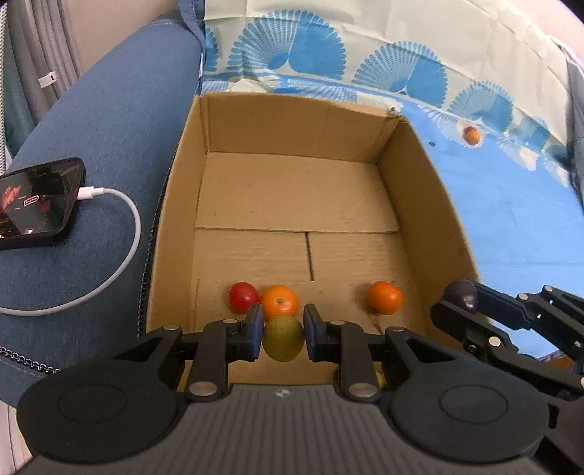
(1) Looking at this photo, what's the depth of the spot at x=203, y=83? Roughly is fine. Tell me briefly.
Solution: Maybe 496 millimetres.
(2) Depth-wise, the spot at x=491, y=333 or the spot at x=205, y=141: which comes first? Answer in a sentence.
Solution: That would be the spot at x=491, y=333.
(3) Estimate the distance from the camera to the spot at x=484, y=336. Roughly is fine. Answer in a sentence.
Solution: I'd estimate 110 millimetres.
(4) How far does the spot at x=231, y=175 lie from the point of view of this shot? Roughly is fine. Tell me briefly.
Solution: Estimated at 353 millimetres.
(5) What's the as-the-crow-flies distance from the spot at x=413, y=197 to the spot at x=205, y=141? Roughly is fine. Tell me briefly.
Solution: Just about 289 millimetres.
(6) Please give distance of the spot at x=484, y=336 from the spot at x=345, y=133. Roughly is fine. Answer in a sentence.
Solution: My estimate is 320 millimetres.
